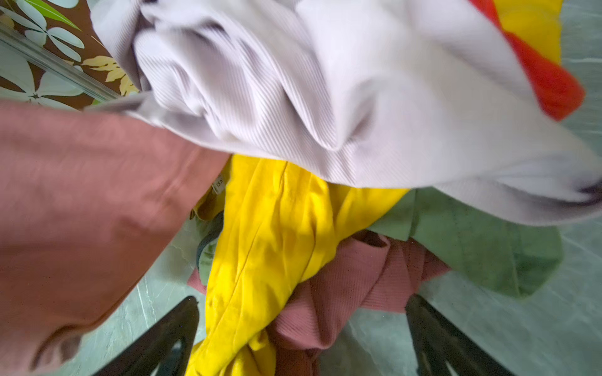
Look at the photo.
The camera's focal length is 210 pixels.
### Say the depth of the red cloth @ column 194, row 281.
About 9.1 inches from the camera.

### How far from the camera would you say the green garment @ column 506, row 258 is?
That's 4.5 inches.

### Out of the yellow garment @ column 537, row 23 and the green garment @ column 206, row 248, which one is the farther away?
The green garment is further away.

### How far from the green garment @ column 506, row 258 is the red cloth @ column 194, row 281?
My estimate is 10.4 inches.

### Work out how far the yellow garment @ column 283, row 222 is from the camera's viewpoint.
Depth: 5.1 inches.

